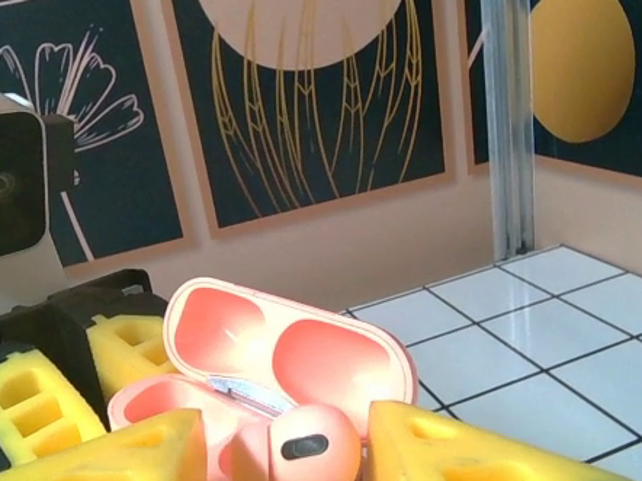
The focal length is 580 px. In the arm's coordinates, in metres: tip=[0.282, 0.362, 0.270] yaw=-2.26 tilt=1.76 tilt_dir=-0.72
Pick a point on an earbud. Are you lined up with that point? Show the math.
Earbud: pixel (298, 458)
Where the gripper would land if lowered straight down: (283, 435)
Offset right in the picture ≈ 0.002 m
Offset up in the picture ≈ -0.006 m
Picture right, in the arm's axes = (cos(yaw), sin(yaw)) = (cos(-2.26), sin(-2.26)) = (-0.636, -0.772)
Picture up, in the arm's axes = (-sin(yaw), cos(yaw)) = (0.772, -0.636)
Move = offset right × picture right + offset up × picture up = 0.002 × (-0.636, -0.772) + (-0.006) × (0.772, -0.636) = (-0.006, 0.002) m
Goal = tip + move = (0.282, 0.362) + (-0.006, 0.002) = (0.276, 0.364) m
Length of the move = √((-0.006)² + 0.002²) = 0.006 m
Lined up (within 0.02 m)? 0.006 < 0.02, so yes
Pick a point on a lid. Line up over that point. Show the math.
Lid: pixel (228, 330)
Where the gripper would land if lowered straight down: (283, 435)
Offset right in the picture ≈ -0.010 m
Offset up in the picture ≈ 0.033 m
Picture right, in the arm's axes = (cos(yaw), sin(yaw)) = (cos(-2.26), sin(-2.26)) = (-0.636, -0.772)
Picture up, in the arm's axes = (-sin(yaw), cos(yaw)) = (0.772, -0.636)
Move = offset right × picture right + offset up × picture up = -0.010 × (-0.636, -0.772) + 0.033 × (0.772, -0.636) = (0.032, -0.013) m
Goal = tip + move = (0.282, 0.362) + (0.032, -0.013) = (0.314, 0.349) m
Length of the move = √(0.032² + (-0.013)²) = 0.035 m
Lined up before moving (within 0.02 m)? 0.035 ≥ 0.02, so no
